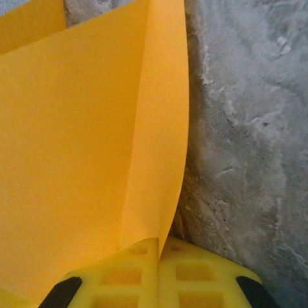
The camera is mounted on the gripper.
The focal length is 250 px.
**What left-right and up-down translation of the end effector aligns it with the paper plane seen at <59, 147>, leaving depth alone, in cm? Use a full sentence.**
Aligning the claw with the paper plane seen at <59, 147> in the end effector's frame takes 3 cm left and 4 cm up.

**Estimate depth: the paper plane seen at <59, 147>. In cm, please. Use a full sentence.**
In this image, the depth of the paper plane seen at <59, 147> is roughly 8 cm.

